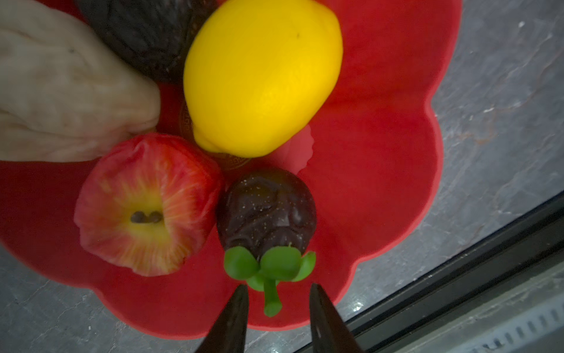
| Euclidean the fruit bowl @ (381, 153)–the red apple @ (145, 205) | 0.13 metres |
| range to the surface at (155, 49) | 0.09 metres |
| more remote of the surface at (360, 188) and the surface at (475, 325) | The surface at (475, 325) |
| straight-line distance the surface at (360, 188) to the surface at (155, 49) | 0.13 metres |
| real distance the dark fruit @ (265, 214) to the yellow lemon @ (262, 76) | 0.06 metres |
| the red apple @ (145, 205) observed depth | 0.09 metres |
